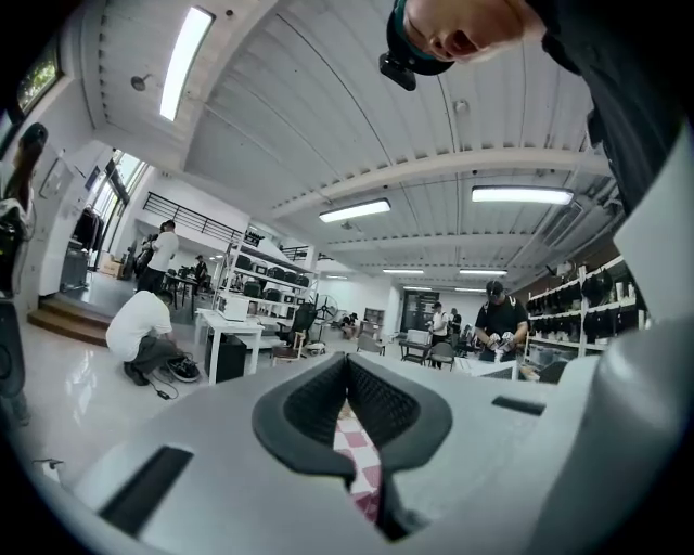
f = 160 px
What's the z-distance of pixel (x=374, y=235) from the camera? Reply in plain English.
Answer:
Along the camera's viewing axis, pixel (x=374, y=235) is 3681 mm out.
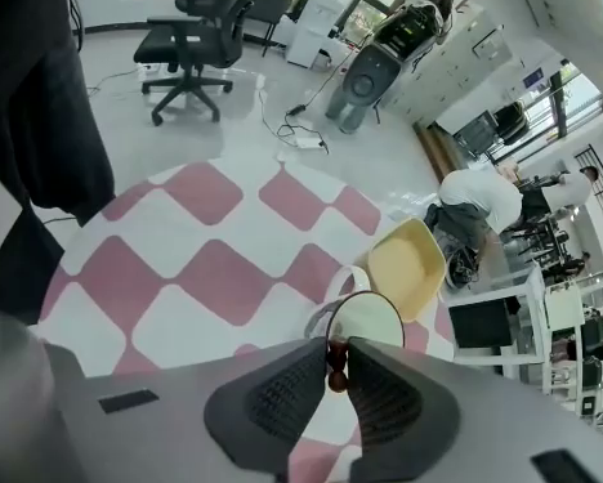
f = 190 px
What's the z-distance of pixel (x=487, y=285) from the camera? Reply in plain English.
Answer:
Along the camera's viewing axis, pixel (x=487, y=285) is 1497 mm out.
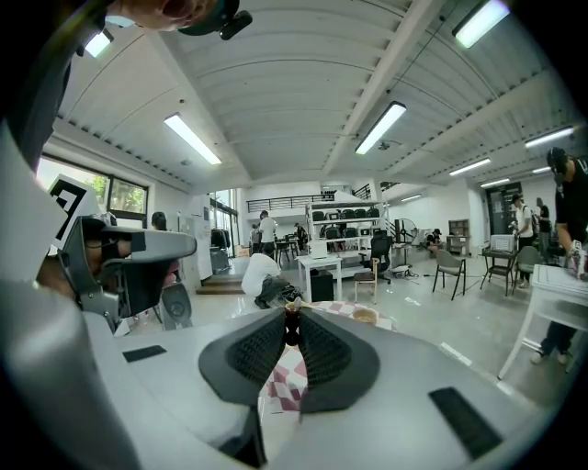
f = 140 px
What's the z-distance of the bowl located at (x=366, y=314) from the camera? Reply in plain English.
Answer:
Along the camera's viewing axis, the bowl located at (x=366, y=314) is 581 mm out.
